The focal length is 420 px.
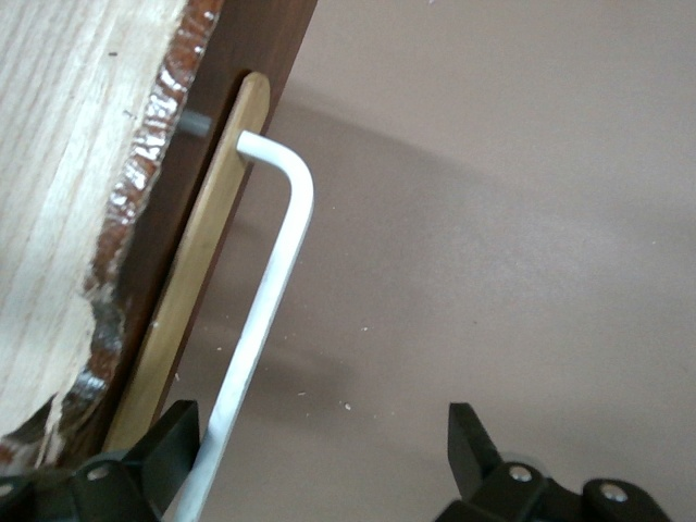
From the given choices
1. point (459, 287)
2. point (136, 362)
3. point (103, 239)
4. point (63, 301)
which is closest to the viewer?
point (103, 239)

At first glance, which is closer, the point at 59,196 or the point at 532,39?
the point at 59,196

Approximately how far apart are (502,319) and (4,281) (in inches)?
10.87

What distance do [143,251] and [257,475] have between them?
237 mm

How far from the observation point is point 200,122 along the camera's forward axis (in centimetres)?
11.1

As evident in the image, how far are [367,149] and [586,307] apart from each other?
189 millimetres

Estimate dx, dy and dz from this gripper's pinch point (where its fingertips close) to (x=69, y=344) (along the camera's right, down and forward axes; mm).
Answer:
(-101, -31, 1)

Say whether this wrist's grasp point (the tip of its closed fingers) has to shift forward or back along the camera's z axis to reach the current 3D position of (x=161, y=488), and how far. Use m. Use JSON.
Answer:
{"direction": "back", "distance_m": 0.045}

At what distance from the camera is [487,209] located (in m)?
0.295

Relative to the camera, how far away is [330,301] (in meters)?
0.293

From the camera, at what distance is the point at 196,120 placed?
0.353ft

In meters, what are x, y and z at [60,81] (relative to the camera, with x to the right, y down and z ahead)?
(-0.119, -0.076, 0.171)

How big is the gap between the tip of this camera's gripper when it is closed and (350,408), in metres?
0.131

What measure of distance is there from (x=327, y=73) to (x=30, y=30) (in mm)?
176

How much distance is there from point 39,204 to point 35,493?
116 mm

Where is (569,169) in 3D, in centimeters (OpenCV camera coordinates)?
(15.4, -6.8, 29.6)

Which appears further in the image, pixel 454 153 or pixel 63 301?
pixel 454 153

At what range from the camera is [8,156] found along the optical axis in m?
0.170

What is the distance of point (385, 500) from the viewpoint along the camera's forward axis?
0.287m

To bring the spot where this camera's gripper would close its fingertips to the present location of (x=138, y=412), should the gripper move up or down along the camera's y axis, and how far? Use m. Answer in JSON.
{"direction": "up", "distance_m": 0.018}

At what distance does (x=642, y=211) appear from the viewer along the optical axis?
0.295 m

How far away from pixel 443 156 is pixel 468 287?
0.094 meters

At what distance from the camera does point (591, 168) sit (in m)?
0.296

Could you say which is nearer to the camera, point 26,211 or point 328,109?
point 26,211

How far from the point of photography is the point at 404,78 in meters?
0.299

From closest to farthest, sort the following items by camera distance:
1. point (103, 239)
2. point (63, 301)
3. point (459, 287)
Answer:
point (103, 239), point (63, 301), point (459, 287)

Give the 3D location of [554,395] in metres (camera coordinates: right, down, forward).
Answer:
(0.141, 0.090, 0.290)
